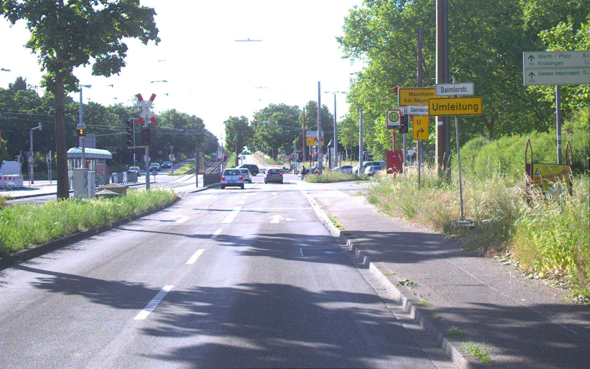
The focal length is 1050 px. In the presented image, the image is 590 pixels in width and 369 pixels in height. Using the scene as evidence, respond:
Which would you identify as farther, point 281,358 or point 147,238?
point 147,238

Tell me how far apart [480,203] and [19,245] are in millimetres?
9078

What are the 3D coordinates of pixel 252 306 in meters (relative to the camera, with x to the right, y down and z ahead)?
(-0.45, 1.38, 11.67)

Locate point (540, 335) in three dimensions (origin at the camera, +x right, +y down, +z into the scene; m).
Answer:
(2.13, 1.32, 9.06)

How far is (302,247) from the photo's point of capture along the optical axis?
20.1m

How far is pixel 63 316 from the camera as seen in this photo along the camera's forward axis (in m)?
10.9

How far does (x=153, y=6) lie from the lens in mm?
27211

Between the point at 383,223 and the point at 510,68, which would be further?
the point at 510,68

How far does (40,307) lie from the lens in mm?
11616

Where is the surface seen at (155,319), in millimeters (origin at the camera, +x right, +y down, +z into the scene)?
(-1401, 1403, 10744)

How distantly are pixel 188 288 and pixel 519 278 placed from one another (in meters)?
4.17

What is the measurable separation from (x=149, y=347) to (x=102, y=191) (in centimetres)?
2565

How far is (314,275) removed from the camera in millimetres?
15019

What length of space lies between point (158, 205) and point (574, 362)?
27.6 metres

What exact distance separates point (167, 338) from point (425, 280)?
15.8 feet

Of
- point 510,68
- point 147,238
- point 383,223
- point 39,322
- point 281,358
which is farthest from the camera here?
point 510,68

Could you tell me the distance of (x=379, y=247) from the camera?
741 inches

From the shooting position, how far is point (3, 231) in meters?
17.2

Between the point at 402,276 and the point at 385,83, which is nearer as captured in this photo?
the point at 402,276

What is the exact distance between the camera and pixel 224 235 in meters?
23.6

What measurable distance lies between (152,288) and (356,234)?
9.13 metres

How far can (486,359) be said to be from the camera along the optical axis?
796 cm

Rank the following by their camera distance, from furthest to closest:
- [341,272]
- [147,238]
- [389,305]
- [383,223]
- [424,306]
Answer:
[383,223], [147,238], [341,272], [389,305], [424,306]
